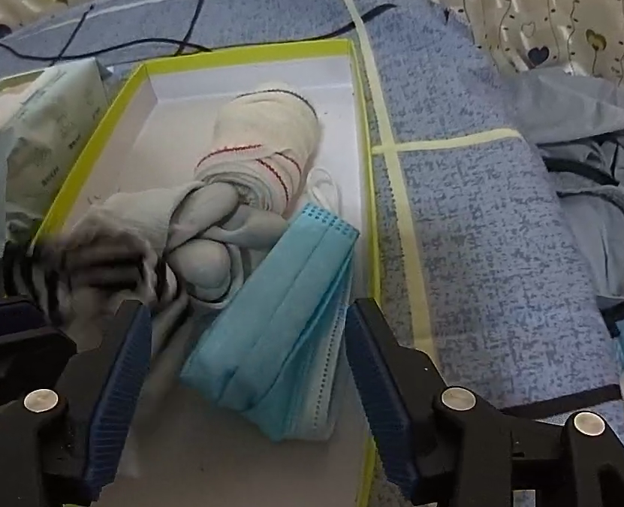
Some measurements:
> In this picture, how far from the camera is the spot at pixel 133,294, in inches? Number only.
6.1
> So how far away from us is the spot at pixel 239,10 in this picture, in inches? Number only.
16.0
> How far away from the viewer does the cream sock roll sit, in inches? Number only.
8.1
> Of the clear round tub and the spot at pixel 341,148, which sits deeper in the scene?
Can't see any clear round tub
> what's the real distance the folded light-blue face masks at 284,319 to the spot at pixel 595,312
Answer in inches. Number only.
5.3
